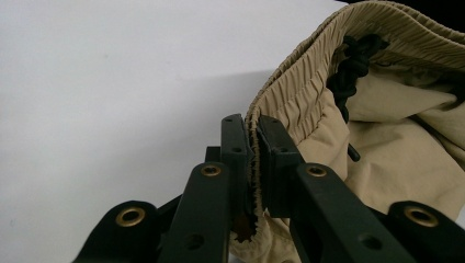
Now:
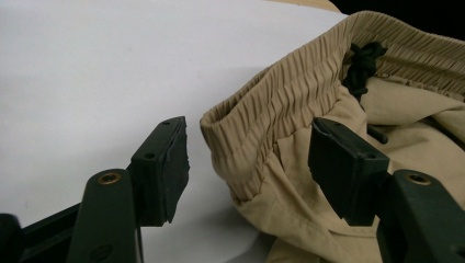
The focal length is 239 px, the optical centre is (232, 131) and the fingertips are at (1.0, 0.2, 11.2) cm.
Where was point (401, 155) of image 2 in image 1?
[378, 155]
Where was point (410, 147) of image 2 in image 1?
[387, 145]
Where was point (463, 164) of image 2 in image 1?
[435, 159]
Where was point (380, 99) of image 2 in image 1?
[368, 97]
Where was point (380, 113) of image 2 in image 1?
[364, 113]
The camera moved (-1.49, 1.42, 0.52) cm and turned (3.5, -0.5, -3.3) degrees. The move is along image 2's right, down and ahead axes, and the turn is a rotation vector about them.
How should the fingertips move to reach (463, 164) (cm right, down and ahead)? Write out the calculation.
Same point in image 1: (435, 159)
Lens distortion: small
With the camera's turn undone = (435, 159) rotated by (-3.5, 0.5, 3.3) degrees = (438, 186)
Shift in x = 438 − 463 = -25 px
Pixels from centre = 438 − 232 = 206 px
Depth = (focal length × move right − pixels from centre × move ahead) ÷ shift = (239 × (-1.49) − 206 × 0.52) ÷ (-25) = (-356.11 − 107.12) ÷ (-25) = -463.23 ÷ (-25) = 18.5 cm
Right of the camera = (x − centre x) × depth ÷ focal length = (463 − 232) × 18.5 ÷ 239 = 17.9 cm
Down from the camera = (y − centre y) × depth ÷ focal length = (164 − 131) × 18.5 ÷ 239 = 2.6 cm
Offset = (right, down, depth) − fingertips = (17.9, 2.6, 18.5) − (1.0, 0.2, 11.2) = (16.9, 2.4, 7.3) cm
Between the fingers? no
